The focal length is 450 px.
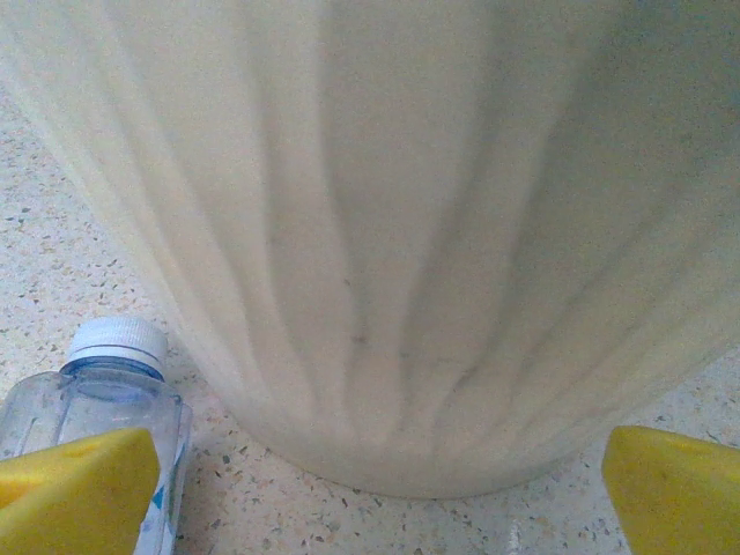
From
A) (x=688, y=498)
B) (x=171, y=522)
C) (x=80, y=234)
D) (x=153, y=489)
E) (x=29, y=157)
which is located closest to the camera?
(x=688, y=498)

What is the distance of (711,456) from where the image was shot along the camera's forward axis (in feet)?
0.244

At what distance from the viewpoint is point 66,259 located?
0.230 meters

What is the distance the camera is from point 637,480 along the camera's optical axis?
0.083 metres

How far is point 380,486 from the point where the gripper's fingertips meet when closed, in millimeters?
66

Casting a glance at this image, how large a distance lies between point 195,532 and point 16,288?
15.3 cm

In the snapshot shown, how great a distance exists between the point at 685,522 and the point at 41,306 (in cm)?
24.9

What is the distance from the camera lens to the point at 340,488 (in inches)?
6.47

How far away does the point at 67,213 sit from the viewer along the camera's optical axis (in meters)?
0.252

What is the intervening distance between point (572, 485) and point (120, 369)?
6.72 inches

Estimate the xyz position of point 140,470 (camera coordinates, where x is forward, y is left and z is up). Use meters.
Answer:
(0.088, 0.045, -0.037)

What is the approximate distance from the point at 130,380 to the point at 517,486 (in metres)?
0.143

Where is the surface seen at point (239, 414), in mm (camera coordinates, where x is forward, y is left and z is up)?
(153, 45, -45)

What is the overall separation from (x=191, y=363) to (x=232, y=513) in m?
0.066

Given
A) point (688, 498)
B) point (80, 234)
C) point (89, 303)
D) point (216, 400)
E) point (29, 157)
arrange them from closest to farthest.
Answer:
point (688, 498)
point (216, 400)
point (89, 303)
point (80, 234)
point (29, 157)

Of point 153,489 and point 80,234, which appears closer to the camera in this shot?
point 153,489

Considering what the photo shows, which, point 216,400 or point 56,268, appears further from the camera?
point 56,268

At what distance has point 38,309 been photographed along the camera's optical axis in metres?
0.210

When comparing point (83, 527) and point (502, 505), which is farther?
point (502, 505)

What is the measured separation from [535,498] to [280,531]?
0.303 feet

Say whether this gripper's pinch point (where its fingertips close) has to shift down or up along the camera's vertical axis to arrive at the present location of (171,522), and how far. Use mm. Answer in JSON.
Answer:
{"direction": "down", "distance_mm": 42}

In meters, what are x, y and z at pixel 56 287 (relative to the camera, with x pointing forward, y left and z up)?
(0.219, 0.154, -0.002)

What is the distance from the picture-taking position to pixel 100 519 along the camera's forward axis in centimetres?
7.6

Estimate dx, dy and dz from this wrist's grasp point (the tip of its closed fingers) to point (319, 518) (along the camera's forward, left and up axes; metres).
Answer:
(0.065, 0.020, -0.048)

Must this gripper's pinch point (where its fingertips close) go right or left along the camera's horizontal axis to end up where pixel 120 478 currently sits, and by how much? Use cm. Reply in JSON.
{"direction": "left", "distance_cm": 4.7}

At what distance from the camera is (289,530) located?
0.155 meters

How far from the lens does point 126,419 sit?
0.472ft
